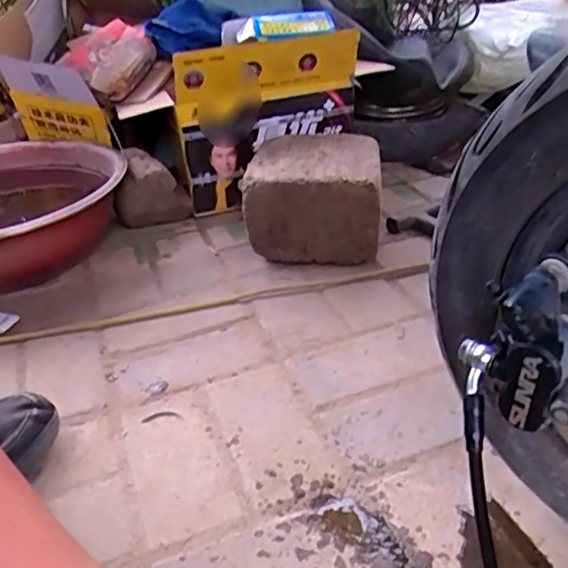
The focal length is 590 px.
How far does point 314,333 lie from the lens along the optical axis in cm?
72.9

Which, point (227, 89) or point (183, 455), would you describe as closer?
point (183, 455)

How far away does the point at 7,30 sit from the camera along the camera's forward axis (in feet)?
3.106

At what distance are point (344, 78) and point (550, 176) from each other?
0.615 metres

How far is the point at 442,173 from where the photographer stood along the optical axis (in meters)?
1.013

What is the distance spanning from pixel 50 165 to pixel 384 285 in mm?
611

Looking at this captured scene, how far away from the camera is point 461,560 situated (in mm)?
480

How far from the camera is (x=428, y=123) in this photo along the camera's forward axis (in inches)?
41.18

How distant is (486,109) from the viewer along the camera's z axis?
1090mm

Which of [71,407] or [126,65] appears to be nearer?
[71,407]

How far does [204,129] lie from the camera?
0.904 metres

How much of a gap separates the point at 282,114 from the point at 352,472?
598 millimetres

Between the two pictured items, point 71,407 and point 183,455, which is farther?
point 71,407

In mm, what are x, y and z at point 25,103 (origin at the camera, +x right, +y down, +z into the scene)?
(-456, -319, 1049)

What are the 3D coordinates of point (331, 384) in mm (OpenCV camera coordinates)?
(52, 110, 654)

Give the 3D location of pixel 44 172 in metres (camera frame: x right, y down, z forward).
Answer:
(-0.409, -0.191, 1.016)

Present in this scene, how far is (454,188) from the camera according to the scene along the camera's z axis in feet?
1.353

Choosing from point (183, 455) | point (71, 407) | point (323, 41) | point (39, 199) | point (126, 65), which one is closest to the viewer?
point (183, 455)

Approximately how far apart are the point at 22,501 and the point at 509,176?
1.071ft

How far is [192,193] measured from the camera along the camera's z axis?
100.5 centimetres

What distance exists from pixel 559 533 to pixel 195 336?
45.2 centimetres

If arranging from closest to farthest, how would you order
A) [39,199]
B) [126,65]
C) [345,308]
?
[345,308]
[126,65]
[39,199]

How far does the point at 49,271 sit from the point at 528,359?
70.5 centimetres
